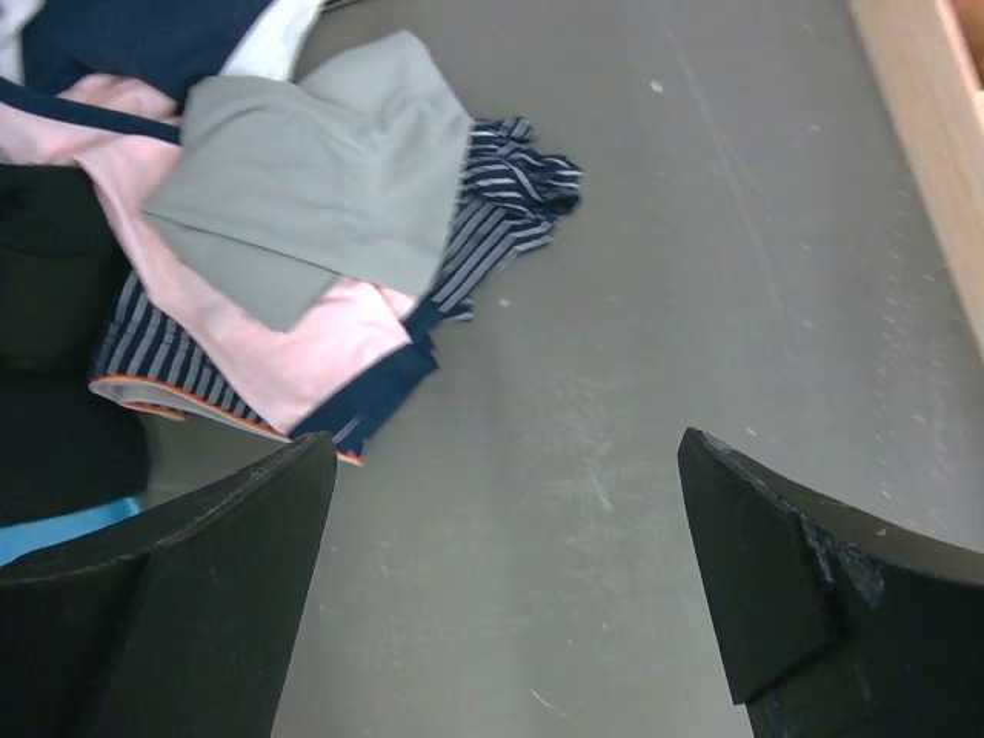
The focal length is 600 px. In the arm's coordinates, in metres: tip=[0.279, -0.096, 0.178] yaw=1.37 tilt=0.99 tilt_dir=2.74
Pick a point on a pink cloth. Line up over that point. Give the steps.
Pink cloth: pixel (285, 372)
Going straight down, the gripper lands at: (415, 437)
Gap right in the picture: about -0.061 m
Gap up in the picture: about 0.028 m
Picture right, in the arm's axes = (cos(yaw), sin(yaw)) = (cos(1.37), sin(1.37)) = (0.199, 0.980)
Picture up, in the arm's axes = (-sin(yaw), cos(yaw)) = (-0.980, 0.199)
Move = gap right * picture right + gap up * picture up = -0.061 * (0.199, 0.980) + 0.028 * (-0.980, 0.199) = (-0.040, -0.054) m
Goal = tip + move = (0.279, -0.096) + (-0.040, -0.054) = (0.239, -0.150) m
Length of the move = sqrt((-0.040)^2 + (-0.054)^2) = 0.067 m
Lined up to begin with (within 0.02 m)? 0.067 >= 0.02, so no
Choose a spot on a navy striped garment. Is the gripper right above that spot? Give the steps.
Navy striped garment: pixel (517, 191)
Going straight down, the gripper lands at: (415, 437)
Gap right in the picture: about 0.041 m
Gap up in the picture: about 0.114 m
Picture right, in the arm's axes = (cos(yaw), sin(yaw)) = (cos(1.37), sin(1.37)) = (0.199, 0.980)
Picture up, in the arm's axes = (-sin(yaw), cos(yaw)) = (-0.980, 0.199)
Move = gap right * picture right + gap up * picture up = 0.041 * (0.199, 0.980) + 0.114 * (-0.980, 0.199) = (-0.104, 0.063) m
Goal = tip + move = (0.279, -0.096) + (-0.104, 0.063) = (0.175, -0.033) m
Length of the move = sqrt((-0.104)^2 + 0.063^2) = 0.122 m
Lined up (within 0.02 m)? 0.122 >= 0.02, so no
